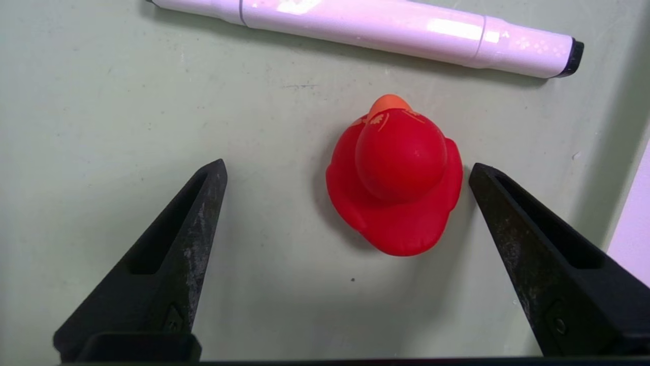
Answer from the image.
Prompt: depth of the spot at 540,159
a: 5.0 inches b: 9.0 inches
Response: a

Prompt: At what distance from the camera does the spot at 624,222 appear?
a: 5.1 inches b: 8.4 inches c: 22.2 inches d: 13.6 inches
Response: a

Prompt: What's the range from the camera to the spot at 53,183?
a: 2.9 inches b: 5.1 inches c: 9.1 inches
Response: b

